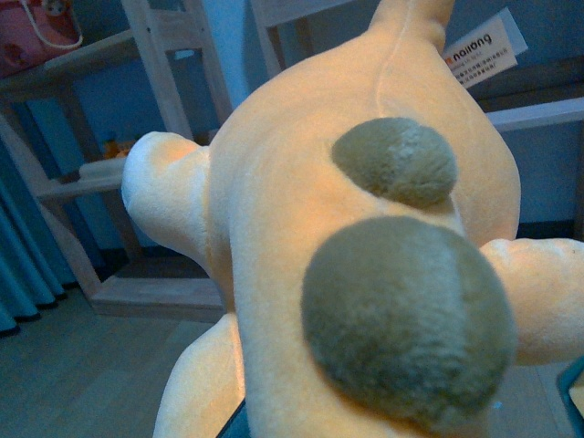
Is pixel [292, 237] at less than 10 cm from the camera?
yes
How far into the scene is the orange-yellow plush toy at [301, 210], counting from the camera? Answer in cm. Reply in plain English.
The estimated depth of the orange-yellow plush toy at [301, 210] from the camera is 6.8 cm.
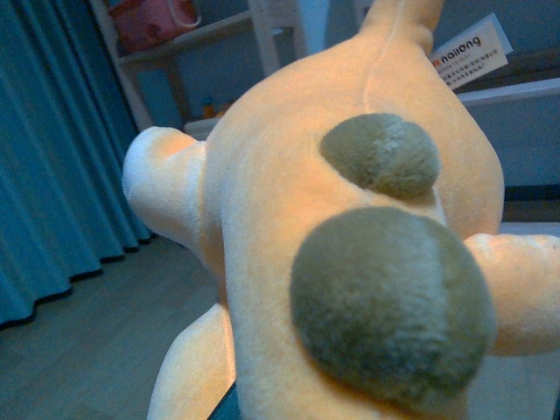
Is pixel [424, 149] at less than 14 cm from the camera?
yes
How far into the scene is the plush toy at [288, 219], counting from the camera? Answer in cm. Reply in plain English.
The estimated depth of the plush toy at [288, 219] from the camera is 6.5 cm.
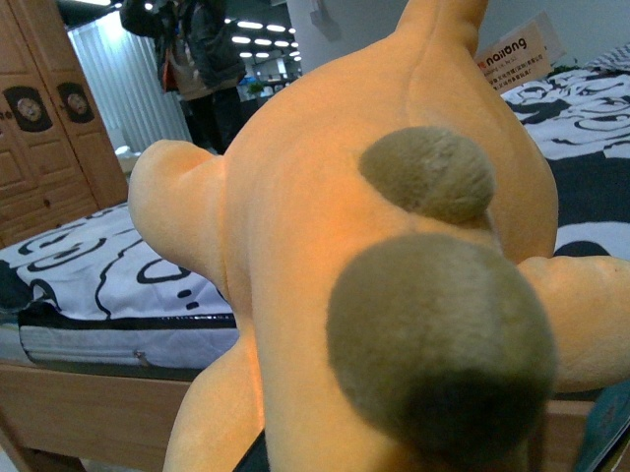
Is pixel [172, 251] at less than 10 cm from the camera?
no
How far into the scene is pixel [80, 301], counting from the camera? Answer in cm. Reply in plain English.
The estimated depth of pixel [80, 301] from the camera is 46.9 cm.
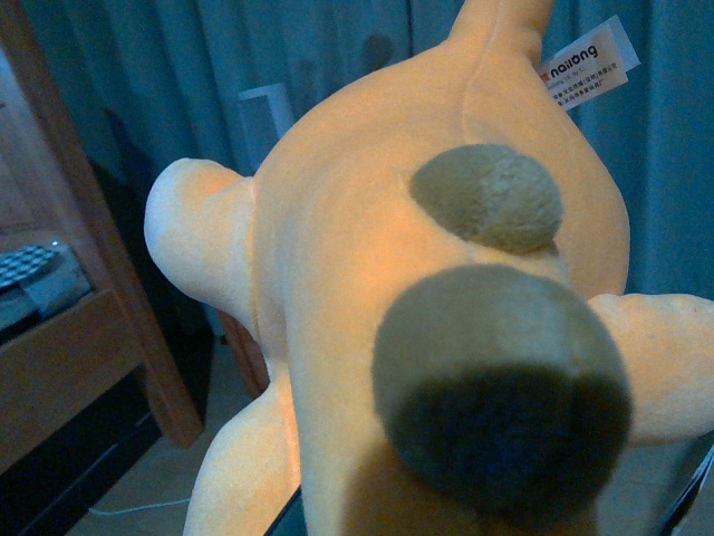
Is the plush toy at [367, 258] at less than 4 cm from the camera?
no
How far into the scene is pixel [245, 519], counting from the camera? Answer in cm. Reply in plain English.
The estimated depth of pixel [245, 519] from the camera is 9.6 cm.
